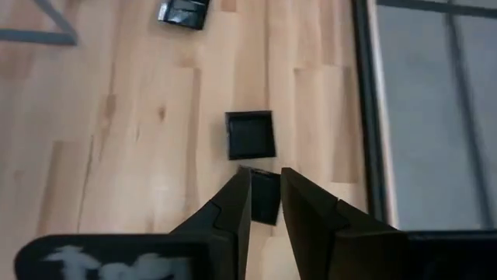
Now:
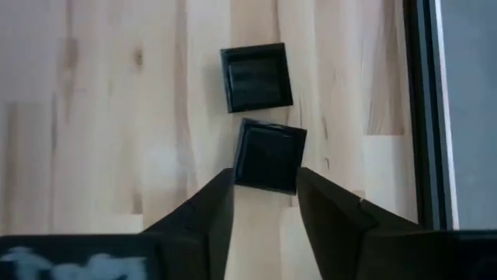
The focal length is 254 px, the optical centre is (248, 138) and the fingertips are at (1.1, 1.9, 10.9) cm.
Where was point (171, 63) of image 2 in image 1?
[186, 119]
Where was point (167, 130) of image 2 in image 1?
[178, 170]
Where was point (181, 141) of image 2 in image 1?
[189, 180]
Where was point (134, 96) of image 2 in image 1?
[155, 142]
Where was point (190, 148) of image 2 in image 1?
[195, 185]
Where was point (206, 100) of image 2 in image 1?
[211, 149]
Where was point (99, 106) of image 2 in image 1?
[126, 148]
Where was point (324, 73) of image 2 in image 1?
[301, 134]
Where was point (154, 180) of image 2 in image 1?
[164, 210]
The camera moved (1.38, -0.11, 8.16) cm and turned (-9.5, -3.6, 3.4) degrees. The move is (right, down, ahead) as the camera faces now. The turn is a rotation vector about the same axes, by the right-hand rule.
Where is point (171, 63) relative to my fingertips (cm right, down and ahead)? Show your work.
Same point in image 1: (186, 119)
Lens distortion: small
Corrected for the turn = (186, 119) rotated by (9.5, 3.6, -3.4) degrees = (199, 80)
Shift in x = 199 - 171 = 28 px
Pixels from centre = 199 - 248 = -49 px
Depth = (focal length × move right - pixels from centre × move ahead) / shift = (254 × 1.38 - (-49) × 8.16) / 28 = (350.52 - (-399.84)) / 28 = 750.36 / 28 = 26.8 cm
Right of the camera = (x - centre x) × depth / focal length = (171 - 248) × 26.8 / 254 = -8.1 cm
Down from the camera = (y - centre y) × depth / focal length = (63 - 138) × 26.8 / 254 = -7.9 cm
From the fingertips = (right, down, depth) - fingertips = (-8.1, -7.9, 26.8) - (1.1, 1.9, 10.9) = (-9.2, -9.8, 15.9) cm
Would closing now pinch that exact spot? no
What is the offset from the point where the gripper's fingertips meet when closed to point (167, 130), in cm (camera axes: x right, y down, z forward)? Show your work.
Same point in image 1: (178, 170)
Lens distortion: small
Corrected for the turn = (178, 170) rotated by (9.5, 3.6, -3.4) degrees = (196, 131)
Shift in x = 196 - 167 = 29 px
Pixels from centre = 196 - 248 = -52 px
Depth = (focal length × move right - pixels from centre × move ahead) / shift = (254 × 1.38 - (-52) × 8.16) / 29 = (350.52 - (-424.32)) / 29 = 774.84 / 29 = 26.7 cm
Right of the camera = (x - centre x) × depth / focal length = (167 - 248) × 26.7 / 254 = -8.5 cm
Down from the camera = (y - centre y) × depth / focal length = (130 - 138) × 26.7 / 254 = -0.8 cm
From the fingertips = (right, down, depth) - fingertips = (-8.5, -0.8, 26.7) - (1.1, 1.9, 10.9) = (-9.6, -2.7, 15.8) cm
Would closing now pinch that exact spot? no
